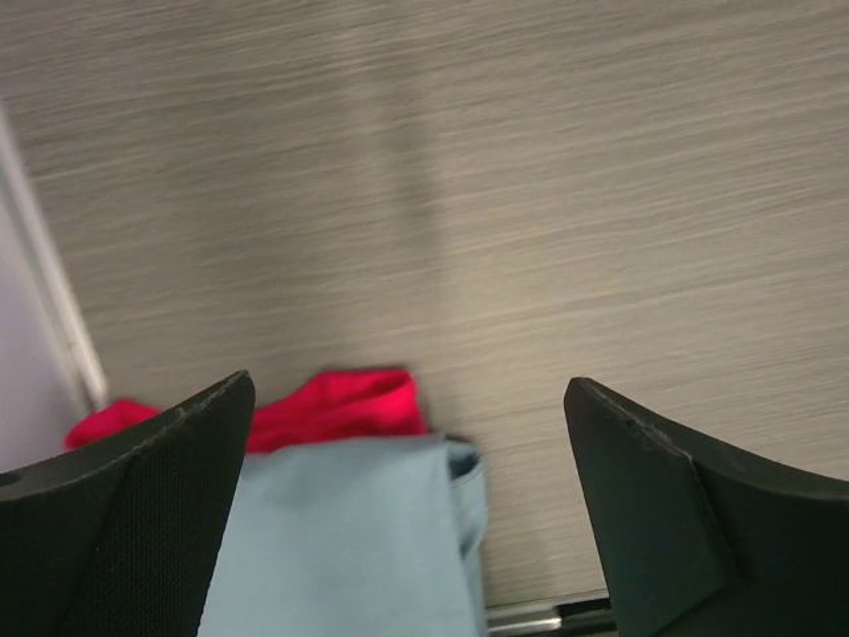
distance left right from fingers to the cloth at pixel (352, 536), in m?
0.040 meters left.
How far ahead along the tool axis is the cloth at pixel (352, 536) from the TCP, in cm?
~1.8 centimeters.
